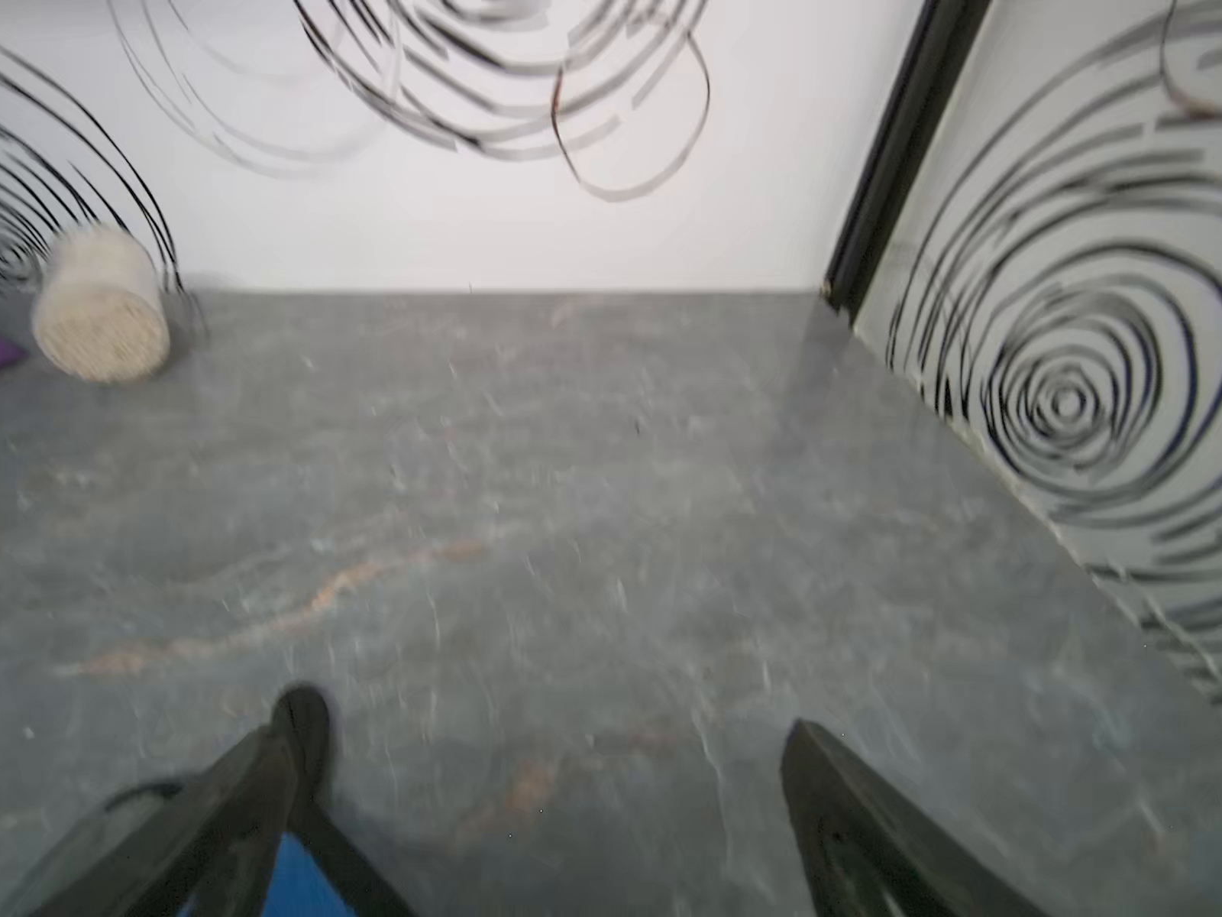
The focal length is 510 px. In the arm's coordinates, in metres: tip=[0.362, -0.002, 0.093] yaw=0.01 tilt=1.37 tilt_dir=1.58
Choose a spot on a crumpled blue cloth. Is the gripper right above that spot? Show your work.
Crumpled blue cloth: pixel (297, 882)
Spot straight below the gripper: (543, 894)
Offset right in the image ≈ -0.069 m
Offset up in the image ≈ 0.000 m
Image right, in the arm's axes = (cos(yaw), sin(yaw)) = (cos(0.01), sin(0.01)) = (1.000, 0.010)
Image up, in the arm's axes = (-sin(yaw), cos(yaw)) = (-0.010, 1.000)
Move = offset right * image right + offset up * image up = -0.069 * (1.000, 0.010) + 0.000 * (-0.010, 1.000) = (-0.069, -0.001) m
Target = tip + move = (0.362, -0.002) + (-0.069, -0.001) = (0.293, -0.003) m
Distance to move = sqrt((-0.069)^2 + (-0.001)^2) = 0.069 m
Lined up (within 0.02 m)? 0.069 >= 0.02, so no
